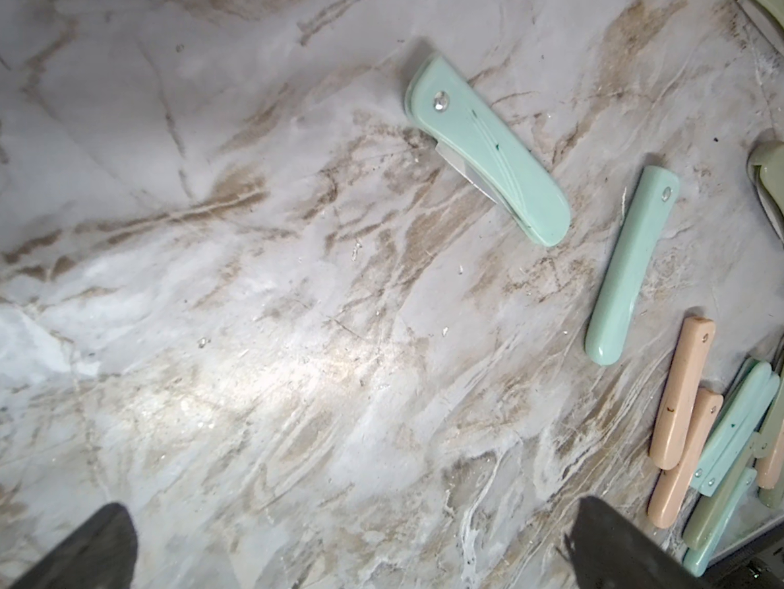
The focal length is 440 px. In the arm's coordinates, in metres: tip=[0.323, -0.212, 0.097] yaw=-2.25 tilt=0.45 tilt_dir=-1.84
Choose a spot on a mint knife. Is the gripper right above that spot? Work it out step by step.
Mint knife: at (488, 149)
Spot straight below the gripper: (264, 351)
Offset right in the picture ≈ 0.087 m
Offset up in the picture ≈ 0.068 m
Picture right, in the arm's axes = (cos(yaw), sin(yaw)) = (cos(-2.25), sin(-2.25)) = (-0.628, -0.778)
Picture up, in the arm's axes = (-sin(yaw), cos(yaw)) = (0.778, -0.628)
Move = offset right × picture right + offset up × picture up = 0.087 × (-0.628, -0.778) + 0.068 × (0.778, -0.628) = (-0.002, -0.110) m
Target = tip + move = (0.323, -0.212) + (-0.002, -0.110) = (0.321, -0.322) m
Distance to move = √((-0.002)² + (-0.110)²) = 0.110 m
Lined up (within 0.02 m)? 0.110 ≥ 0.02, so no
